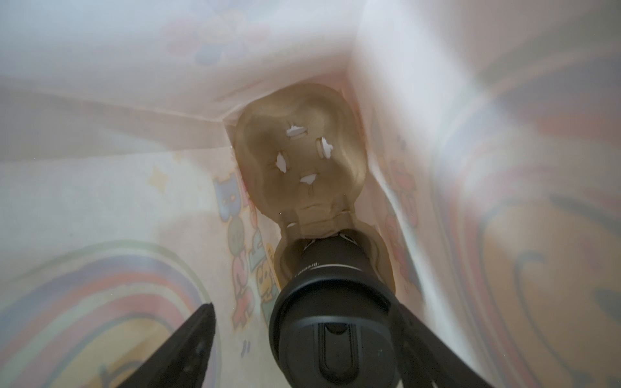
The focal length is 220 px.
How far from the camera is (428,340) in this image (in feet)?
0.239

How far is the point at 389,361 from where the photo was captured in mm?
121

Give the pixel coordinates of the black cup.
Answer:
[331, 265]

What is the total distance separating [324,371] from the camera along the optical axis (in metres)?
0.131

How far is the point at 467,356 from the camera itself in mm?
131

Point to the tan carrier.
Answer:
[302, 157]

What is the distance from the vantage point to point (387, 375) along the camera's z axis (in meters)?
0.122

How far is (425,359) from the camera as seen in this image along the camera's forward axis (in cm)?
7.2

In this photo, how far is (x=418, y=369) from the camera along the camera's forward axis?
0.077 metres
